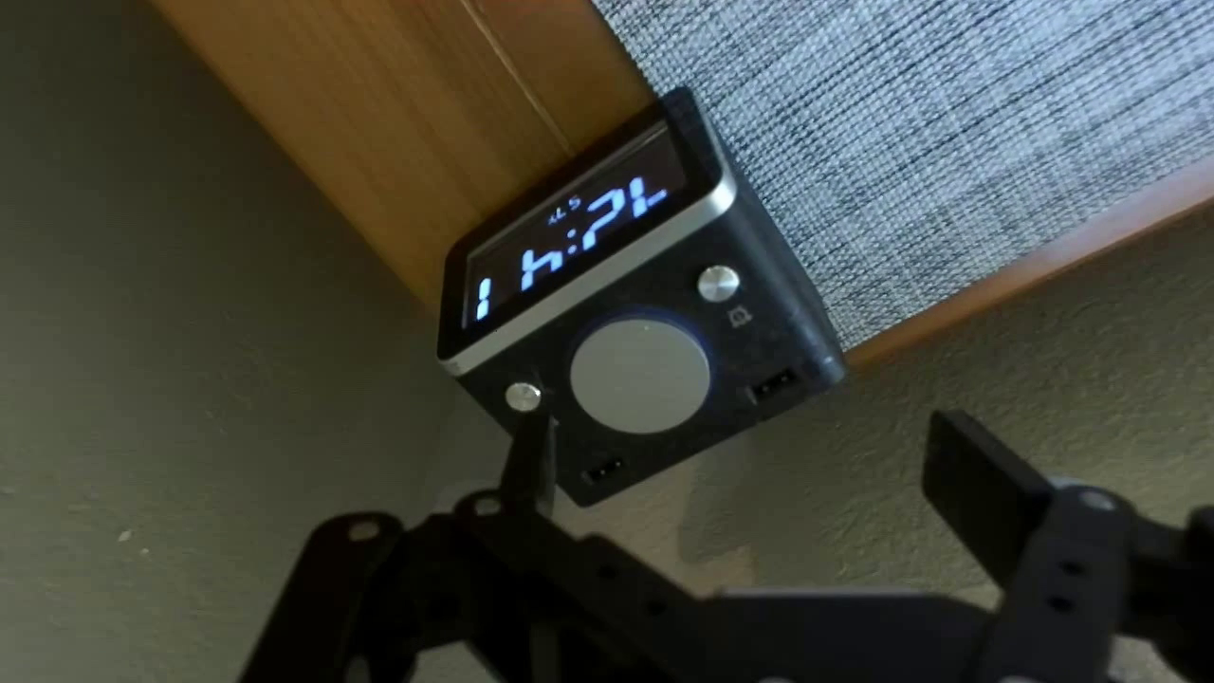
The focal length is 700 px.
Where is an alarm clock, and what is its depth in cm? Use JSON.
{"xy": [608, 306], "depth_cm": 19.1}
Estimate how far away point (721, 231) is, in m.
0.178
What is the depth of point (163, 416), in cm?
41.9
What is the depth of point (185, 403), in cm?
43.5
